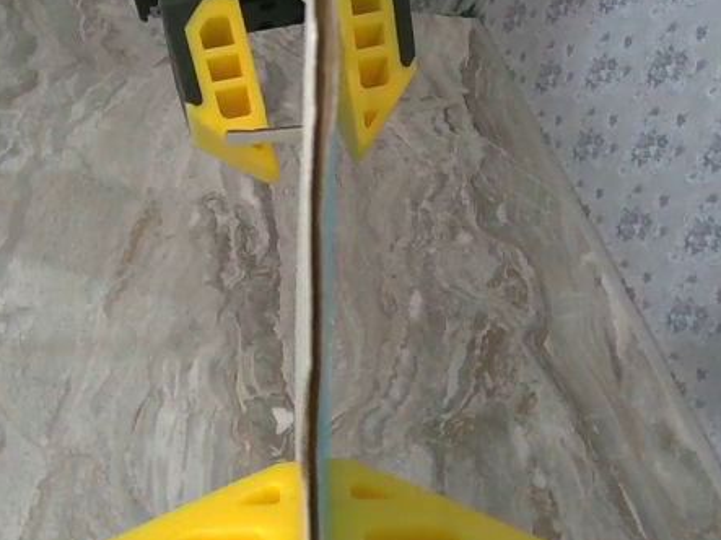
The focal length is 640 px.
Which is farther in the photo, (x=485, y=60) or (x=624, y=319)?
(x=485, y=60)

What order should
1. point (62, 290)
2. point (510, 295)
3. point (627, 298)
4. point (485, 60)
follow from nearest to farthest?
point (62, 290) → point (510, 295) → point (627, 298) → point (485, 60)

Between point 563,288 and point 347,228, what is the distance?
249 millimetres

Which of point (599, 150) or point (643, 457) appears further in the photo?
point (599, 150)

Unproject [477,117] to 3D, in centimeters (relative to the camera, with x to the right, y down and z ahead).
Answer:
(14.5, -19.1, 80.5)

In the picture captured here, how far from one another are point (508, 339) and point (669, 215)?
23.4 cm

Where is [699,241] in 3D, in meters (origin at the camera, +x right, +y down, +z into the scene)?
(0.348, -0.030, 0.681)

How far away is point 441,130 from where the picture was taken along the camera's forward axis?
0.767 meters

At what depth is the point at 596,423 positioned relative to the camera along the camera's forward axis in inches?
24.70

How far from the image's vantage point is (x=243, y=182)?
0.620m

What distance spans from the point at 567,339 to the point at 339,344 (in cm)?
25.1

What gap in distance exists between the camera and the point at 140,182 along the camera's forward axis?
576 millimetres

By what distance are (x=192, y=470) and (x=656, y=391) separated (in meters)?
0.477

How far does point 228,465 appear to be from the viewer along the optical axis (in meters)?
0.478

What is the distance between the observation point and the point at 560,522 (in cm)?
55.9

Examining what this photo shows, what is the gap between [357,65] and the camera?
21.7 cm

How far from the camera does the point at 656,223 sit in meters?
0.721

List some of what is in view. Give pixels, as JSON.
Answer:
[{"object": "thin sheet", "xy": [313, 270]}]
